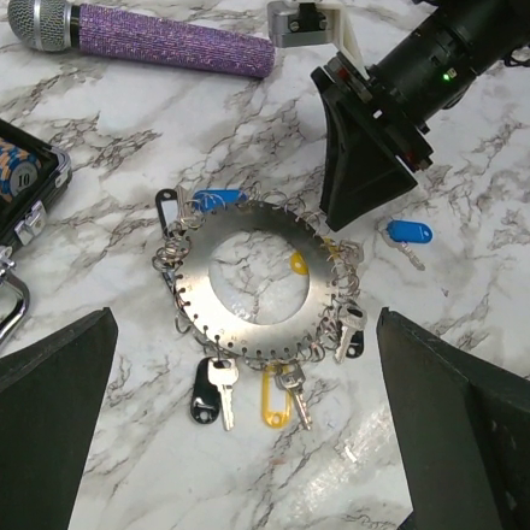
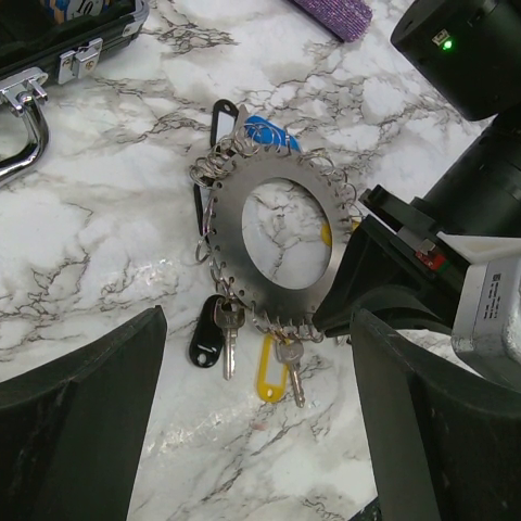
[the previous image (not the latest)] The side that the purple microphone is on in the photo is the left.
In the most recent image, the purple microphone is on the right.
